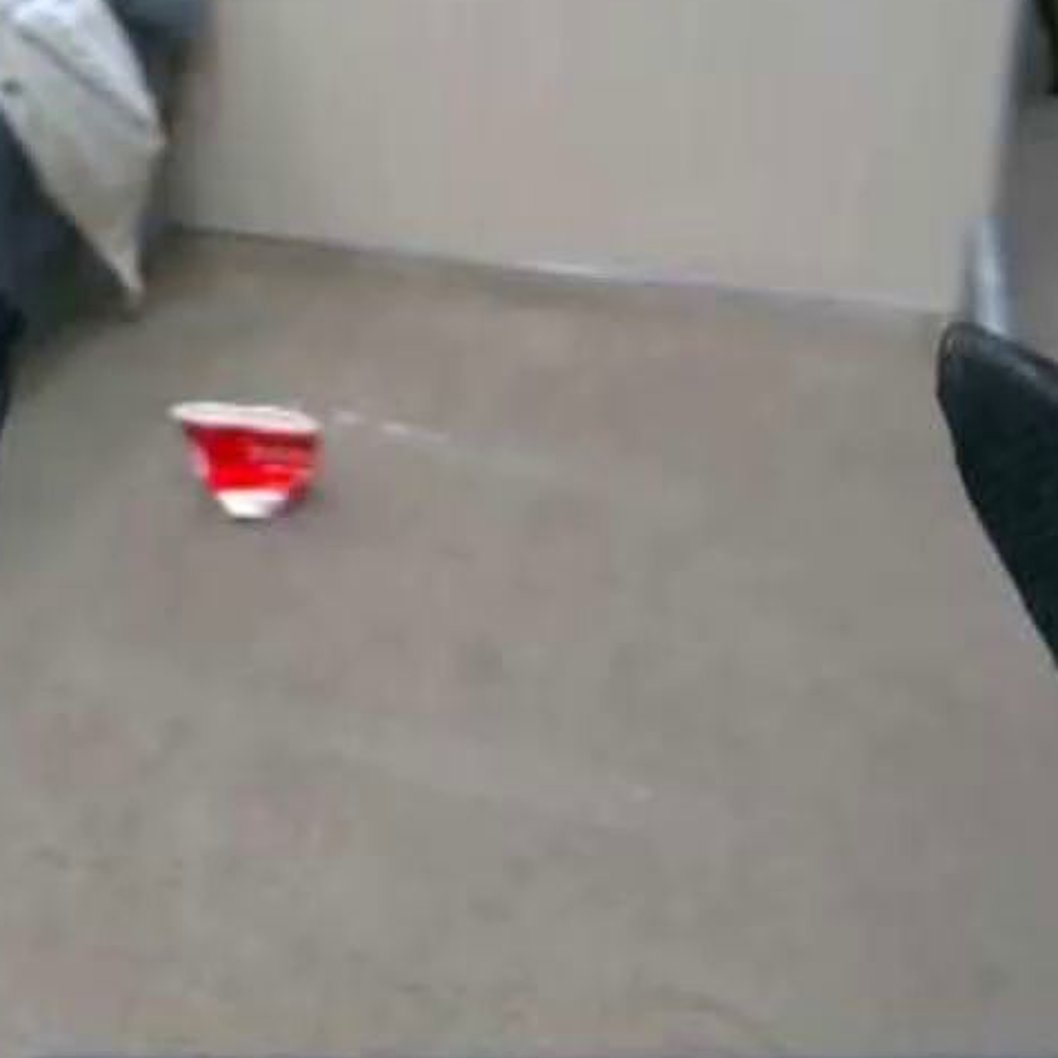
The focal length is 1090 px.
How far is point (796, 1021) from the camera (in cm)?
66.4
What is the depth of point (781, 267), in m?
1.460
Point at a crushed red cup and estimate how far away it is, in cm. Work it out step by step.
Pixel: (258, 456)
Edge pixels: (193, 458), (317, 467)
Size in pixels = sqrt((317 - 193)**2 + (467 - 458)**2) = 124 px
True size ~ 13.1 cm
Distance from the camera = focal length * true size / size in pixels = 1090 * 13.1 / 124 = 115.2 cm
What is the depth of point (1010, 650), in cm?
92.2
